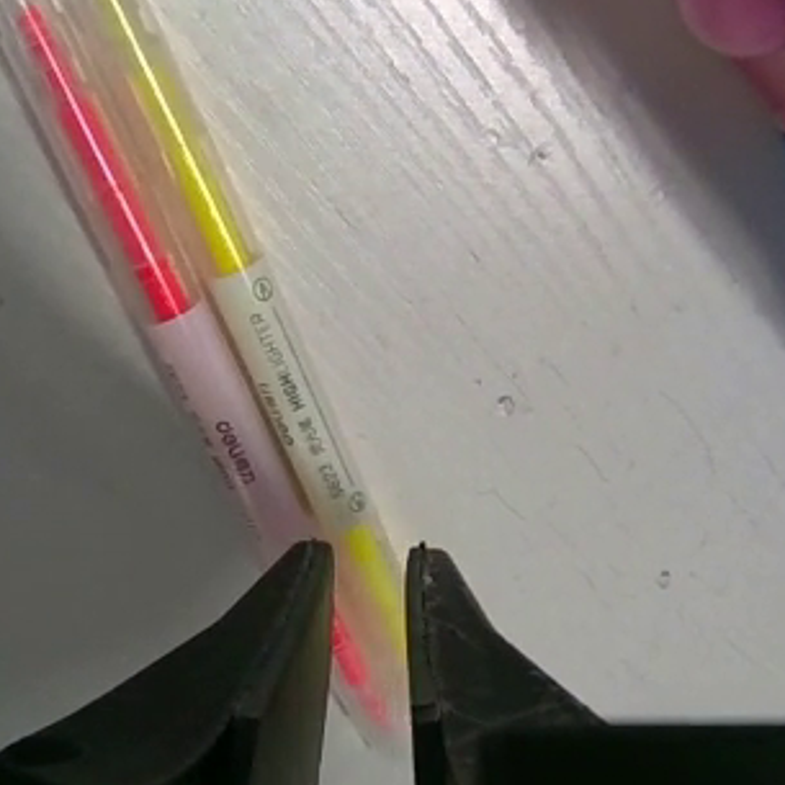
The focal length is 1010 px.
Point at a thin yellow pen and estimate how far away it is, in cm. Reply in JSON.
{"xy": [127, 45], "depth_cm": 13.9}
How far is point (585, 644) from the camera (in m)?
0.205
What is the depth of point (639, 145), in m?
0.164
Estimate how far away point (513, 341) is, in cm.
17.4
